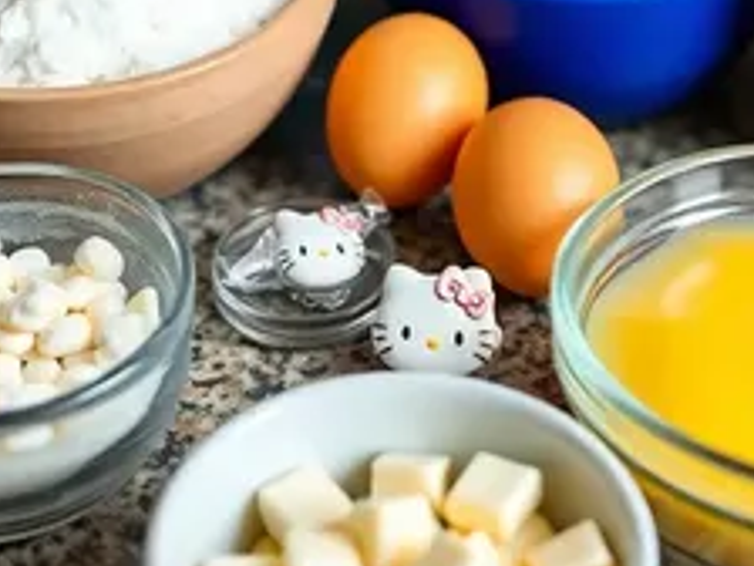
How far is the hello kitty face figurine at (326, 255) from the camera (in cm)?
79.9
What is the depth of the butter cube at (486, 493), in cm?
67.0
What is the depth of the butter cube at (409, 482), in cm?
68.0
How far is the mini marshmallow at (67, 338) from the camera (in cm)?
73.2
